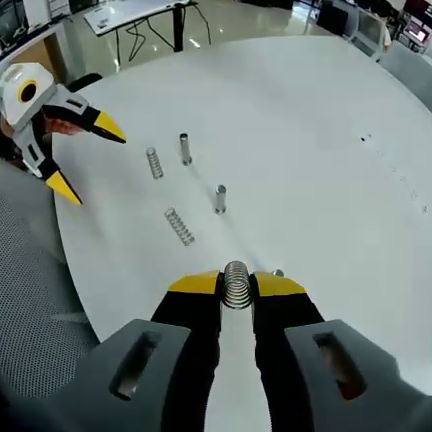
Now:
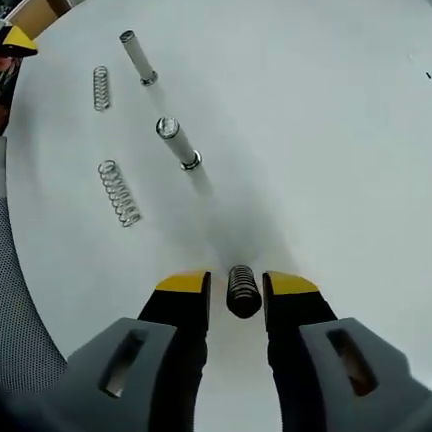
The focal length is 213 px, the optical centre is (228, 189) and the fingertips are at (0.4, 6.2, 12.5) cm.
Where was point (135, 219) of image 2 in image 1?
[191, 240]
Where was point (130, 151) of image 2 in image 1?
[182, 203]
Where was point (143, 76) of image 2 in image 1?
[184, 159]
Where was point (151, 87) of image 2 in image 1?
[189, 166]
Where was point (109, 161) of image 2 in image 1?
[171, 209]
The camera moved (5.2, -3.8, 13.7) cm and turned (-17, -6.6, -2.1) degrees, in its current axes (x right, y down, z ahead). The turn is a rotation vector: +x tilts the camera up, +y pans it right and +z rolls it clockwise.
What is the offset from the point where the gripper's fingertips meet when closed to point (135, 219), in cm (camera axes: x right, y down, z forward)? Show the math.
Same point in image 1: (191, 240)
Lens distortion: small
Corrected for the turn = (191, 240) rotated by (17, 6.6, 2.1) degrees = (216, 175)
Parallax in x = 216 − 135 = 81 px
Pixels from centre = 216 − 228 = -12 px
Depth = (focal length × move right − pixels from centre × move ahead) ÷ parallax = (213 × 5.2 − (-12) × 13.7) ÷ 81 = (1107.6 − (-164.4)) ÷ 81 = 1272 ÷ 81 = 15.7 cm
Right of the camera ≈ -7.5 cm
Down from the camera ≈ 2.4 cm
Offset = (right, down, depth) − fingertips = (-7.5, 2.4, 15.7) − (0.4, 6.2, 12.5) = (-7.9, -3.8, 3.2) cm
Would closing now pinch that exact spot? no
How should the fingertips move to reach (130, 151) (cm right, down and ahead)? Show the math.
Same point in image 1: (182, 203)
Lens distortion: too large to triangulate
Depth by eye ≈ 16.1 cm
Right of the camera ≈ -8.1 cm
Down from the camera ≈ -3.1 cm
Offset = (right, down, depth) − fingertips = (-8.1, -3.1, 16.1) − (0.4, 6.2, 12.5) = (-8.5, -9.3, 3.6) cm
Would closing now pinch that exact spot? no
